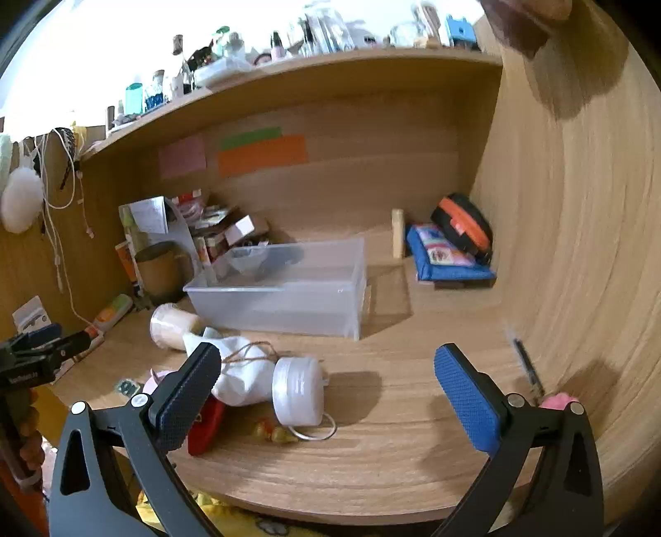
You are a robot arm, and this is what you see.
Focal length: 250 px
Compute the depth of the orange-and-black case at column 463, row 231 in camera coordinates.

35.2 centimetres

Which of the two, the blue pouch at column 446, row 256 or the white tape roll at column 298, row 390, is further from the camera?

the blue pouch

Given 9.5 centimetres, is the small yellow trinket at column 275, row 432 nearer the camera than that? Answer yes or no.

no

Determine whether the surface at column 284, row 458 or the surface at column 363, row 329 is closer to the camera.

the surface at column 284, row 458

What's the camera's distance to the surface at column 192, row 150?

49.1 centimetres

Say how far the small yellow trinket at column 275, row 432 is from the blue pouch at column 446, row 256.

33.3 centimetres

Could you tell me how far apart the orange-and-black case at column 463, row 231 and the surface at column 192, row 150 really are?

59.1 centimetres

